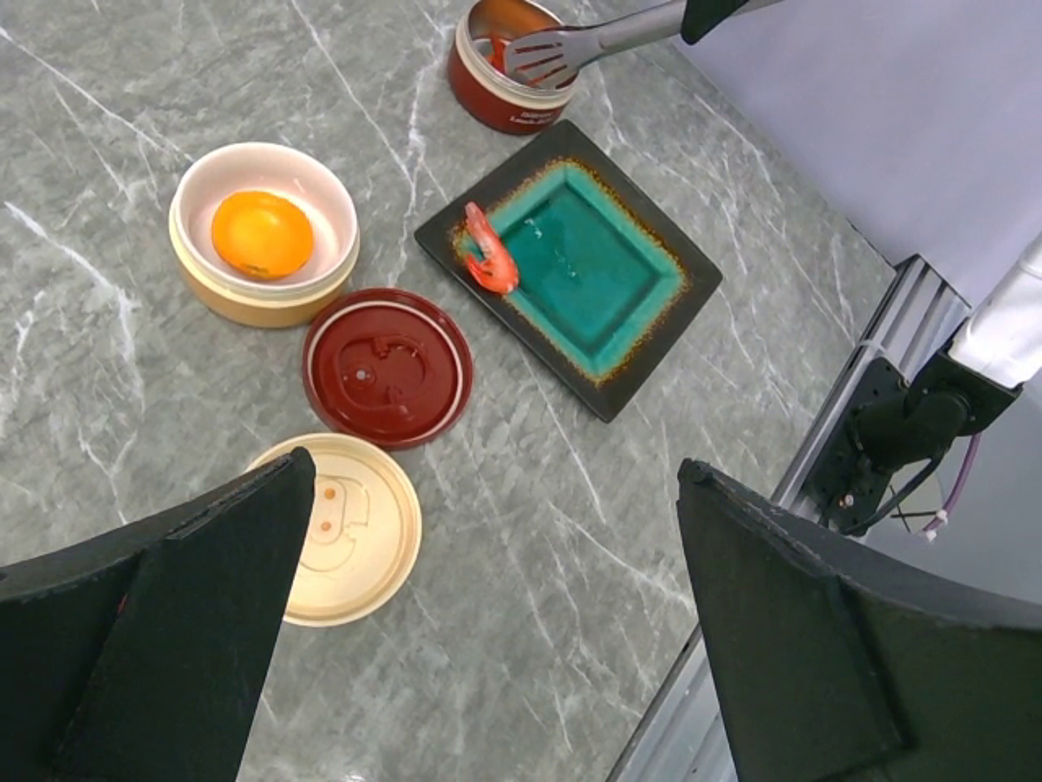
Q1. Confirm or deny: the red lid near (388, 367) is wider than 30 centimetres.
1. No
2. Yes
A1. 1. No

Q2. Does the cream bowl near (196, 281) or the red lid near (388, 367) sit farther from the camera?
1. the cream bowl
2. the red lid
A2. 2. the red lid

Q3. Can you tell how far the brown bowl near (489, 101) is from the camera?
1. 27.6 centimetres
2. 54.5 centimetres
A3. 2. 54.5 centimetres

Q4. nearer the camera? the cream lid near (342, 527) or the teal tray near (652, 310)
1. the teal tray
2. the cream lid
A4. 2. the cream lid

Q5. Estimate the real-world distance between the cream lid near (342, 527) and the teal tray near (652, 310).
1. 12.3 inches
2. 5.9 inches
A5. 1. 12.3 inches

